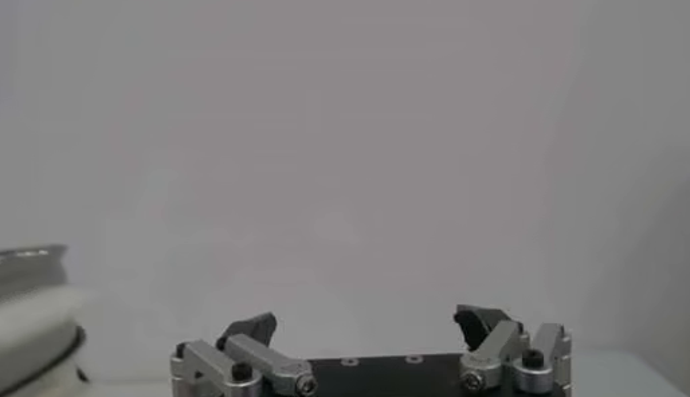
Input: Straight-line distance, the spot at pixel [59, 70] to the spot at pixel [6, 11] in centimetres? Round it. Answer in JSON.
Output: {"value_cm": 11}
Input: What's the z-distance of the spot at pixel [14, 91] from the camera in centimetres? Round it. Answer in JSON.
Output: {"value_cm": 59}
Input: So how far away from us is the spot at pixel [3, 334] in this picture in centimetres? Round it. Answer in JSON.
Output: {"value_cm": 22}
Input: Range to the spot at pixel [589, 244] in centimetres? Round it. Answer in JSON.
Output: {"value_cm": 51}
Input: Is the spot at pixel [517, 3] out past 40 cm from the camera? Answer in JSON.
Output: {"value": true}
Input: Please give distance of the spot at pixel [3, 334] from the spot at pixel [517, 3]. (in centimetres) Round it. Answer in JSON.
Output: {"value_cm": 54}
